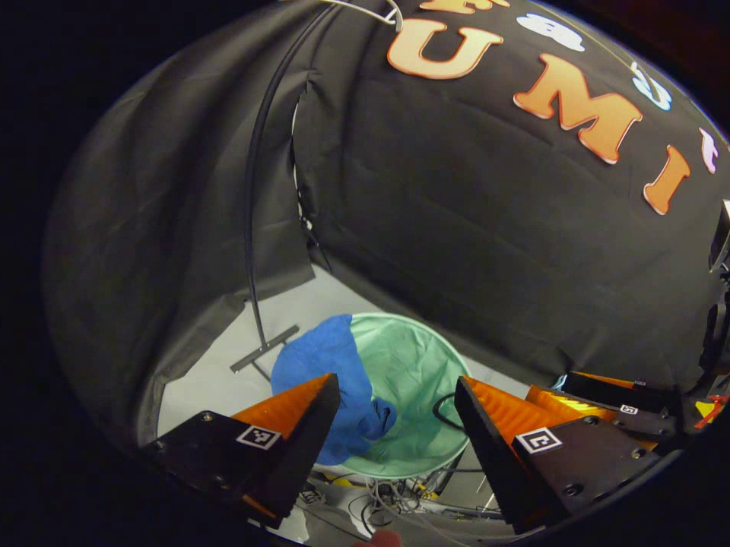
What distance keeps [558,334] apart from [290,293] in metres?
1.139

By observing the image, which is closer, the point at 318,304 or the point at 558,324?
the point at 558,324

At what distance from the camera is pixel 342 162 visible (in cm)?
72.5

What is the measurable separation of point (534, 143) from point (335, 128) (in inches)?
23.31

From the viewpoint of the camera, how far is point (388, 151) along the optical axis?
24.74 inches

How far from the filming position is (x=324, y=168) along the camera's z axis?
2.526 feet

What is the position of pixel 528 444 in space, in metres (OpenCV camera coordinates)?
(0.060, 0.078, 0.055)

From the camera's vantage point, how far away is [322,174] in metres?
0.789

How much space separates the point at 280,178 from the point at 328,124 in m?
0.263

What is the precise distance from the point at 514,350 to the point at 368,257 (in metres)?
0.777

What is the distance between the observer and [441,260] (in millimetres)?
772

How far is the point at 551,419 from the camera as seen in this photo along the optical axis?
73 mm

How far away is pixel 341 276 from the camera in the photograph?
3.521 feet

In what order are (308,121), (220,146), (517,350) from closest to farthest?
1. (220,146)
2. (308,121)
3. (517,350)

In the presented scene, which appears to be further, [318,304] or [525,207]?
[318,304]

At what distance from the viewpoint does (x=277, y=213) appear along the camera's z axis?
83.7cm

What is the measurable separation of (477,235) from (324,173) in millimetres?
568

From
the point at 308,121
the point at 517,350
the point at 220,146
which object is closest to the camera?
the point at 220,146

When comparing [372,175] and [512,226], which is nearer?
[512,226]

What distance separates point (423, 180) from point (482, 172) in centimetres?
17.2

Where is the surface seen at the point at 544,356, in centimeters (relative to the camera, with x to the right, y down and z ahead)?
(78.5, 42.8, 80.4)

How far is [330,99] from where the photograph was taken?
58.1cm

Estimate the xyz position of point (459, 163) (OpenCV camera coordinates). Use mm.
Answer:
(243, -339, 556)
